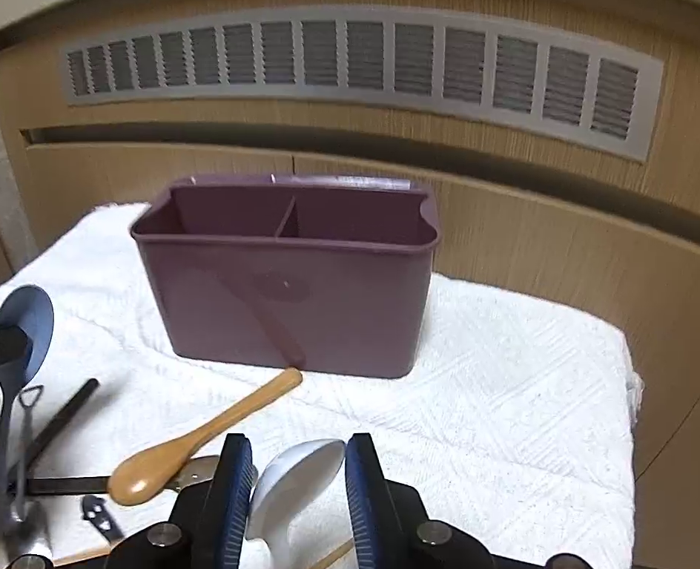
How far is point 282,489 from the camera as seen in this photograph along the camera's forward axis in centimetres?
11.8

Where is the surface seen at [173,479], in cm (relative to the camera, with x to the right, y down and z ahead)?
(-10.0, 11.2, 23.3)

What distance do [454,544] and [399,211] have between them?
0.836 ft

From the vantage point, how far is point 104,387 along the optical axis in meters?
0.288

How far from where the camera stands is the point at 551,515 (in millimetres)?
217

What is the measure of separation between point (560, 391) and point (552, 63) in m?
0.228

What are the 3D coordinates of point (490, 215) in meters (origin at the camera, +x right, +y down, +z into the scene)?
(0.113, -0.056, 0.354)

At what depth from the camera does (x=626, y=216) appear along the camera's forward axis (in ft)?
1.030

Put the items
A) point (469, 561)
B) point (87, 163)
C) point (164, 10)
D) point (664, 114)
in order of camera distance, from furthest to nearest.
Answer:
point (87, 163) > point (164, 10) > point (664, 114) > point (469, 561)

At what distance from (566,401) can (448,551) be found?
257mm

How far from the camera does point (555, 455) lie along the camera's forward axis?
250 mm

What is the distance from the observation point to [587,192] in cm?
31.8

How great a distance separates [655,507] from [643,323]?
299mm

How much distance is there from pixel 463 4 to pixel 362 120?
12.6 centimetres

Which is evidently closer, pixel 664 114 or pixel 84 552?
pixel 84 552

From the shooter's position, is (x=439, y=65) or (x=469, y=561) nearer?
(x=469, y=561)

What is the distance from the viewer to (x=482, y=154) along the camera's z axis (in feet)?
1.101

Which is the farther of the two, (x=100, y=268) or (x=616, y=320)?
(x=100, y=268)

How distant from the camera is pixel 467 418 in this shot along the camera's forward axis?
0.906 feet

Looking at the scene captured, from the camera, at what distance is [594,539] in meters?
0.202

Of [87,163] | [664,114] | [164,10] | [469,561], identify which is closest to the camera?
[469,561]

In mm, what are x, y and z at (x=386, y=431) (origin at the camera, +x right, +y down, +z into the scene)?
(23, 88, 267)

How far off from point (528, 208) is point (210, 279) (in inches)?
9.54
